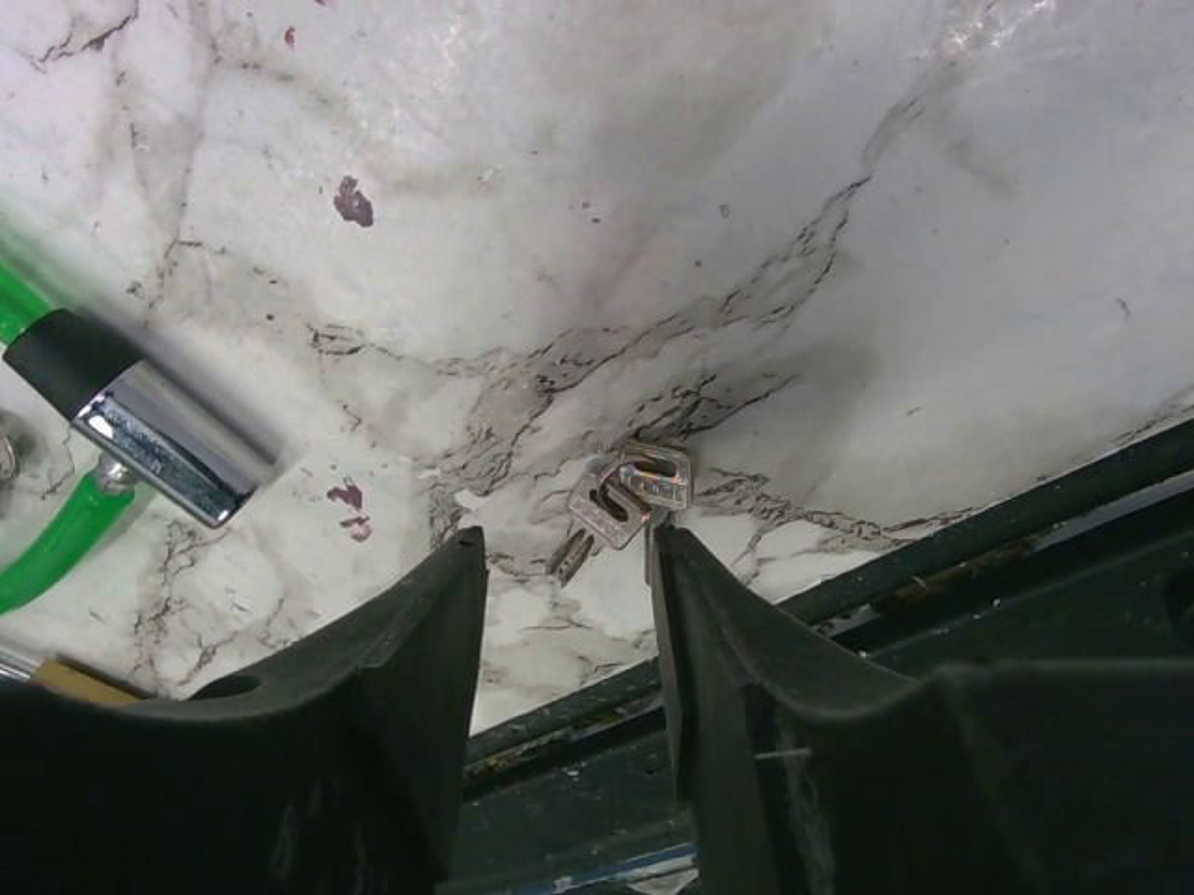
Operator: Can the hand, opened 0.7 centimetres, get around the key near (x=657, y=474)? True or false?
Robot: False.
